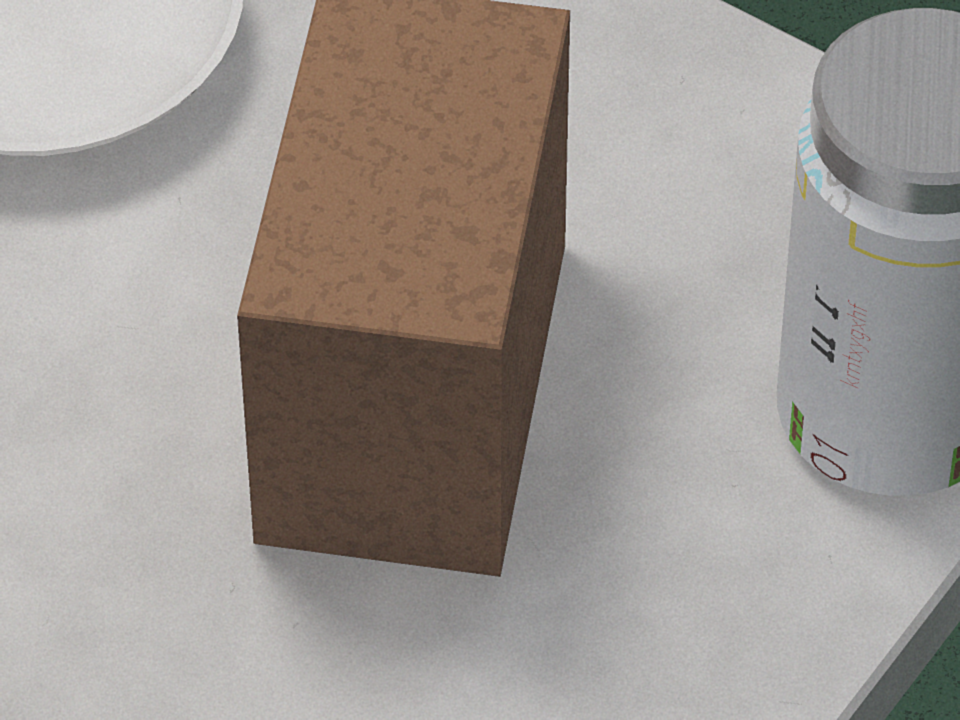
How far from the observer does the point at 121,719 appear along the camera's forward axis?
113.0 cm

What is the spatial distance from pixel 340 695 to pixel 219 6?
22.1 cm

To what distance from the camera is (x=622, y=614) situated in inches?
45.25

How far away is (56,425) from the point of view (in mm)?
1186

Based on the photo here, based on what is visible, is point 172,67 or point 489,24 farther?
point 172,67

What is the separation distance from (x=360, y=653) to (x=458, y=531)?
0.130ft

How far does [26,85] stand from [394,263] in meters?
0.197

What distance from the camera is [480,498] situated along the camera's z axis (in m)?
1.130

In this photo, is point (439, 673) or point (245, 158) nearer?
point (439, 673)

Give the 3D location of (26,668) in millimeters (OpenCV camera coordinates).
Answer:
(-115, 78, 1140)

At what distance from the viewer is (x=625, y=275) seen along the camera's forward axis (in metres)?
1.217

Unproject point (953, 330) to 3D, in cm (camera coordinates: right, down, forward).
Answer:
(11.7, -0.7, 111.1)

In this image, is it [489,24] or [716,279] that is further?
[716,279]

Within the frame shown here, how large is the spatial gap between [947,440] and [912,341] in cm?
4.5

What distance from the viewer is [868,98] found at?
108.3 centimetres

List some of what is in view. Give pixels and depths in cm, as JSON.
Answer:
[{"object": "box", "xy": [406, 280], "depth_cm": 109.2}]

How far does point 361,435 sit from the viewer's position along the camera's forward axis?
1.117 metres

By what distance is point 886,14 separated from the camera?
110.0cm
